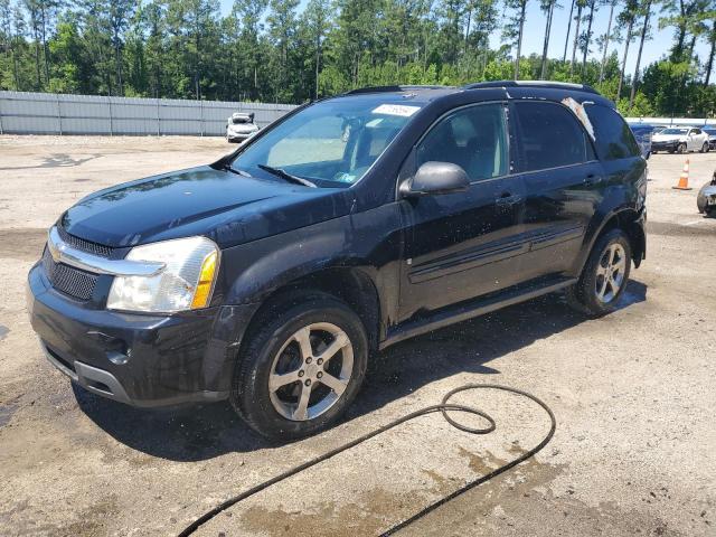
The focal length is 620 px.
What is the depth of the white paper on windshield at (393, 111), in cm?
389.3
